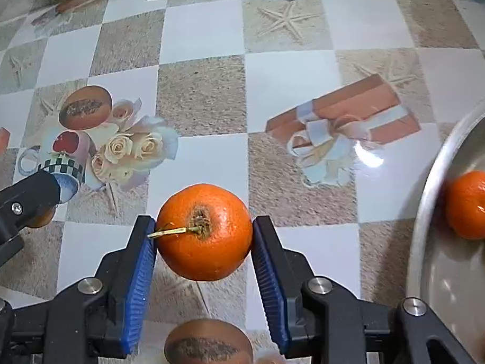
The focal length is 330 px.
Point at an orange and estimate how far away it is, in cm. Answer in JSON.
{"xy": [208, 254], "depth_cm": 10.2}
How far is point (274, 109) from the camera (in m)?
0.207
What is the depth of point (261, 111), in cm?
20.8
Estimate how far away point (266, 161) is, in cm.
19.6
